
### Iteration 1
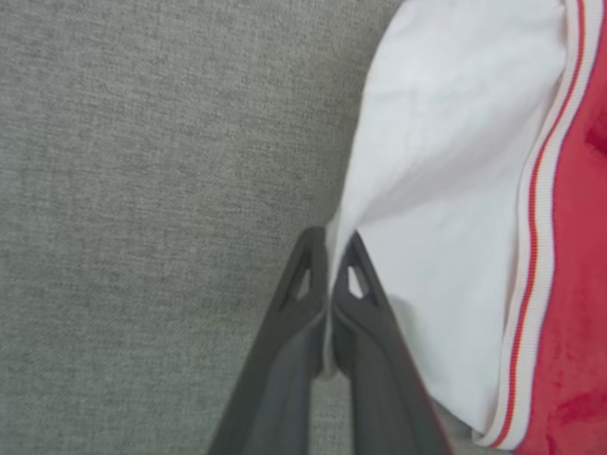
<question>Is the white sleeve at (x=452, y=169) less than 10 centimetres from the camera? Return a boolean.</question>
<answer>False</answer>
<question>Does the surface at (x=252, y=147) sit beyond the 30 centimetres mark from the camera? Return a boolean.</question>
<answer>False</answer>
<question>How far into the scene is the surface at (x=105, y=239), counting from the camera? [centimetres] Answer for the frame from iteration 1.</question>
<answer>~12.7 centimetres</answer>

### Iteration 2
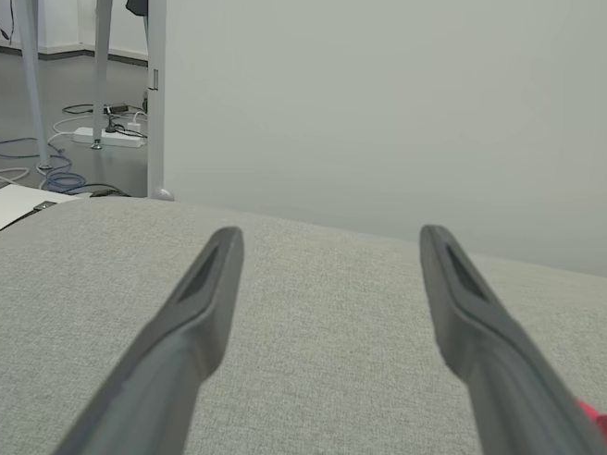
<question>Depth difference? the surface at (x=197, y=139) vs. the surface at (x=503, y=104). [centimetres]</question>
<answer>~12.0 centimetres</answer>
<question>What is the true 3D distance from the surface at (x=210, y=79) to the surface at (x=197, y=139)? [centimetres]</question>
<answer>~10.8 centimetres</answer>
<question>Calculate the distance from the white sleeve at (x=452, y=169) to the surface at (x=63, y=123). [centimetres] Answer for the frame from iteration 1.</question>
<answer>~11.5 centimetres</answer>
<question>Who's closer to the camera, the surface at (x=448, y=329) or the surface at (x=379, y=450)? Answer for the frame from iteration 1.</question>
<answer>The surface at (x=379, y=450)</answer>

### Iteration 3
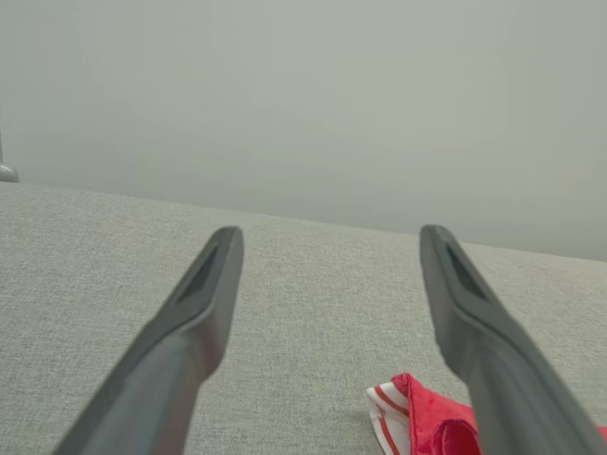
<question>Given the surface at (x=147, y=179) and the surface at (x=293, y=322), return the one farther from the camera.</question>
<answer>The surface at (x=147, y=179)</answer>
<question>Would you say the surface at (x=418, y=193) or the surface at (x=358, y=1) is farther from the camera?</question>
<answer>The surface at (x=418, y=193)</answer>
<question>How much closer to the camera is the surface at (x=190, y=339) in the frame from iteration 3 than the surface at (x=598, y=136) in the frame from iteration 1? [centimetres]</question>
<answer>9.5 centimetres</answer>
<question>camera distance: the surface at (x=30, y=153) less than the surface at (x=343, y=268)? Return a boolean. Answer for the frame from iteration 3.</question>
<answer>False</answer>
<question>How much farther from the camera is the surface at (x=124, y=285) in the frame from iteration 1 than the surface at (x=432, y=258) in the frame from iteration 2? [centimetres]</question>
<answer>3.2 centimetres</answer>
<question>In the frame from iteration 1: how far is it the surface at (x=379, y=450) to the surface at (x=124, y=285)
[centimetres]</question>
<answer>~9.1 centimetres</answer>
